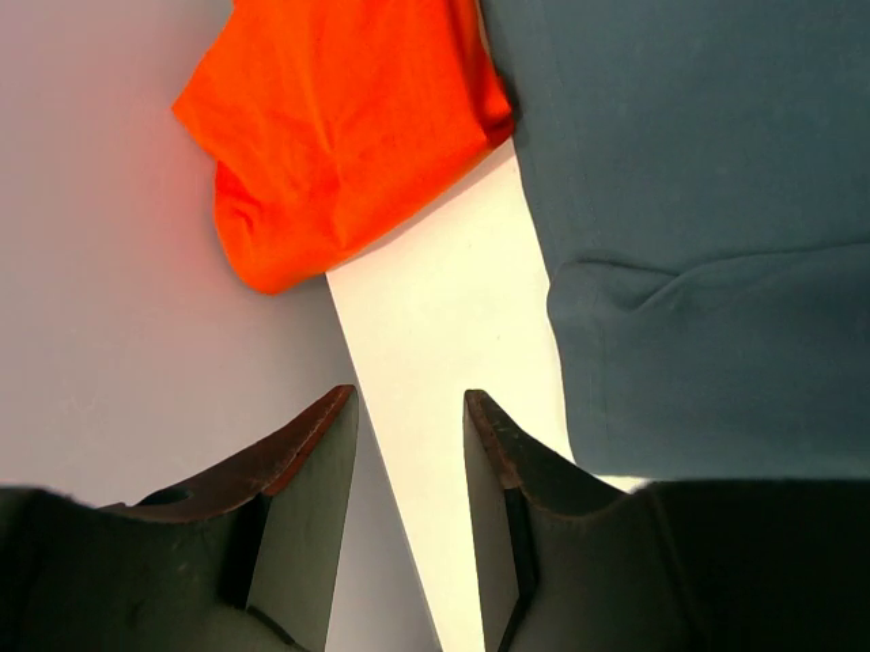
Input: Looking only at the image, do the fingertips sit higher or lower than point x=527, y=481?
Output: Higher
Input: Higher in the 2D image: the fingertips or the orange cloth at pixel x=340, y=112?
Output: The orange cloth at pixel x=340, y=112
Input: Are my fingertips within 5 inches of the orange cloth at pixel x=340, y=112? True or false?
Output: False
